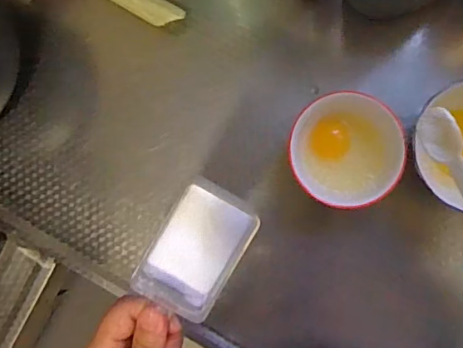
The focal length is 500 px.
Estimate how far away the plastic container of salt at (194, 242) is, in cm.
33.5
